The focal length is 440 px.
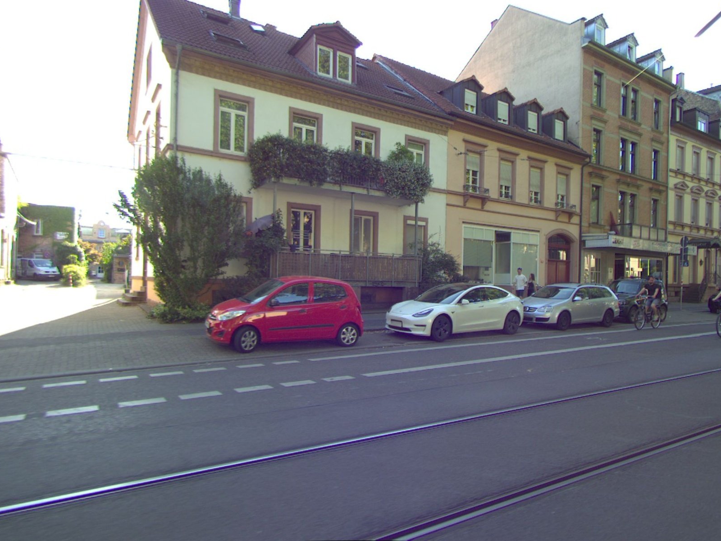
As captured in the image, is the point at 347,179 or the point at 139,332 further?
the point at 347,179

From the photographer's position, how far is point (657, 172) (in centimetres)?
3107

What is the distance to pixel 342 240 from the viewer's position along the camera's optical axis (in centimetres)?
1743

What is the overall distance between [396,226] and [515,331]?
7335mm

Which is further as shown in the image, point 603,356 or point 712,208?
point 712,208

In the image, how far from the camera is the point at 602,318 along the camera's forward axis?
52.0ft

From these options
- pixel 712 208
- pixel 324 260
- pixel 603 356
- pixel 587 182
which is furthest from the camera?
pixel 712 208

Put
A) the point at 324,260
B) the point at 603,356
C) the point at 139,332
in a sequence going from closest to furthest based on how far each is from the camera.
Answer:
the point at 603,356 < the point at 139,332 < the point at 324,260

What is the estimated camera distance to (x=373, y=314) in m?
15.2

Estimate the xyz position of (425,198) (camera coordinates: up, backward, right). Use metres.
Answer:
(3.07, -19.71, 2.88)

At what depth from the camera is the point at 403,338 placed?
36.3ft

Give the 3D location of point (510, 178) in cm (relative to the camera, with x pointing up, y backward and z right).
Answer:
(452, -2279, 769)

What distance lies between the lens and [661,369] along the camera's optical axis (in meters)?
7.45

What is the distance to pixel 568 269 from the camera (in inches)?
1013

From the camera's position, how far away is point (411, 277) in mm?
17520

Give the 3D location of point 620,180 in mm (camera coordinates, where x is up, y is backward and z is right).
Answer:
(5554, -28385, 16613)

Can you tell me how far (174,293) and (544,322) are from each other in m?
12.0

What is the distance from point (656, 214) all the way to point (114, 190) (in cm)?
3327

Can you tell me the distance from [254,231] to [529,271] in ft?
40.8

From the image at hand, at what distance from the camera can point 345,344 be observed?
33.4 feet

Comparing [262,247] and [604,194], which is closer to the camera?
[262,247]

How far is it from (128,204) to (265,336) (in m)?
6.46

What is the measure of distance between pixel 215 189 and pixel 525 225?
16.5m
